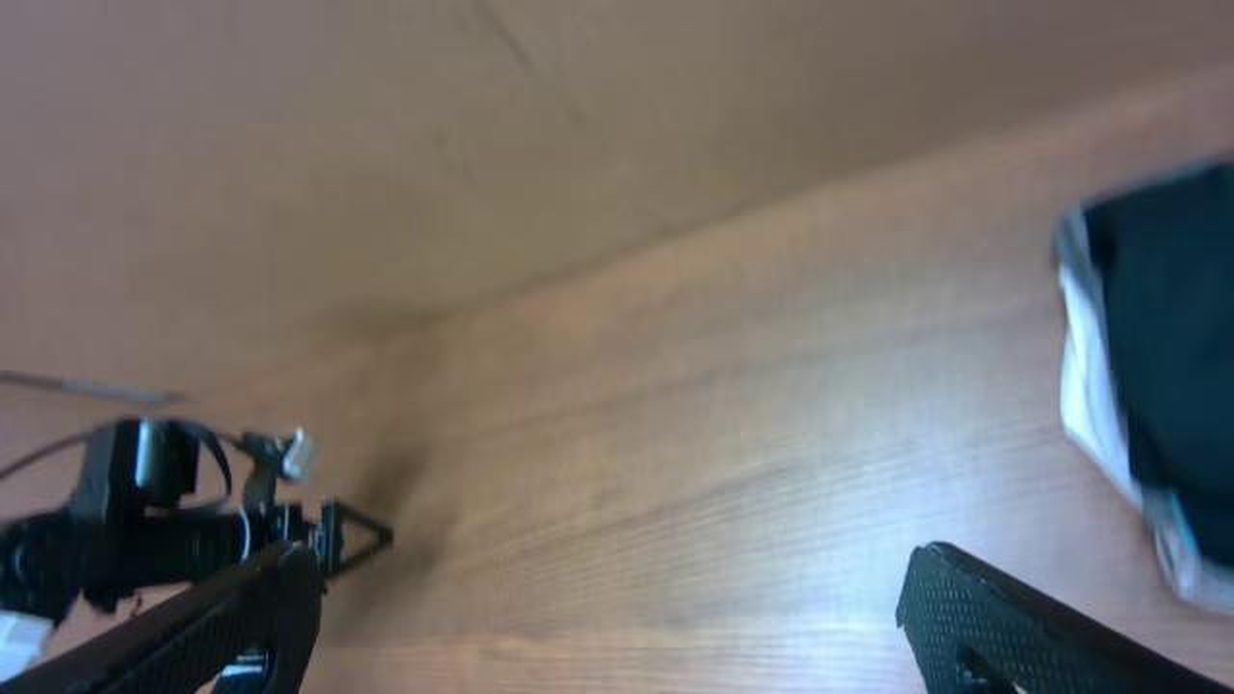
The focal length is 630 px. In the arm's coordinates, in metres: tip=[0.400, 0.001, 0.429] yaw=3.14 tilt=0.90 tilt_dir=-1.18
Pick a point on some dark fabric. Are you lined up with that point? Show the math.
Dark fabric: pixel (1163, 228)
Spot straight below the gripper: (873, 594)
Offset right in the image ≈ 0.181 m
Offset up in the image ≈ 0.177 m
Image right, in the arm's axes = (cos(yaw), sin(yaw)) = (cos(3.14), sin(3.14)) = (-1.000, 0.002)
Image up, in the arm's axes = (-sin(yaw), cos(yaw)) = (-0.002, -1.000)
Move = offset right * image right + offset up * image up = 0.181 * (-1.000, 0.002) + 0.177 * (-0.002, -1.000) = (-0.181, -0.177) m
Target = tip + move = (0.400, 0.001) + (-0.181, -0.177) = (0.219, -0.176) m
Distance to move = sqrt((-0.181)^2 + (-0.177)^2) = 0.253 m
Lined up (within 0.02 m)? 0.253 >= 0.02, so no
